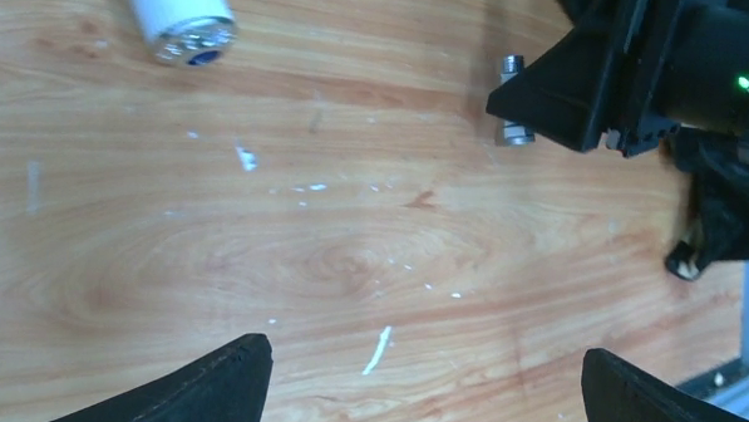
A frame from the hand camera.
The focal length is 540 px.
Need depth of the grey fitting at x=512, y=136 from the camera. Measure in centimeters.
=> I'd say 36.2 cm.
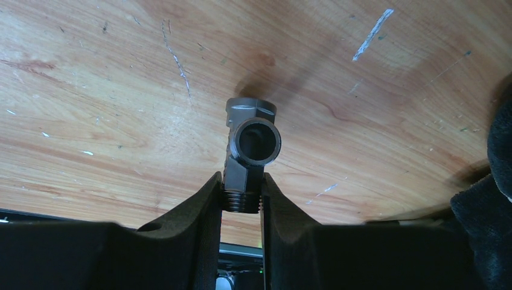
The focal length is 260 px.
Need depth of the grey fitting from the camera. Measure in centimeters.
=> I'd say 11.7 cm.
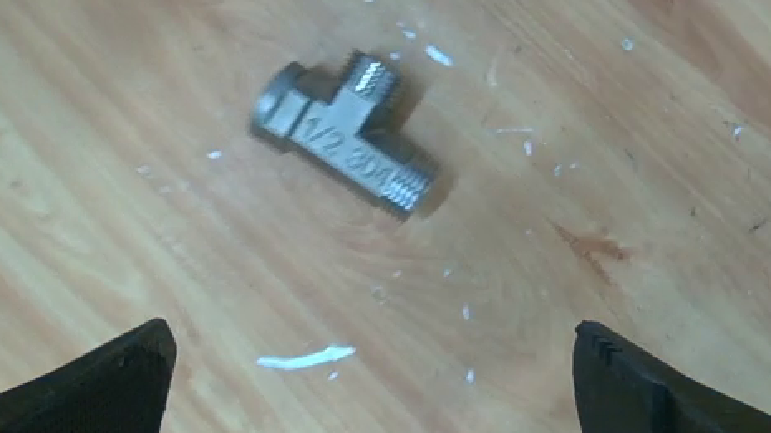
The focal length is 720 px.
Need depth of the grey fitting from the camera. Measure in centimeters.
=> I'd say 20.1 cm.
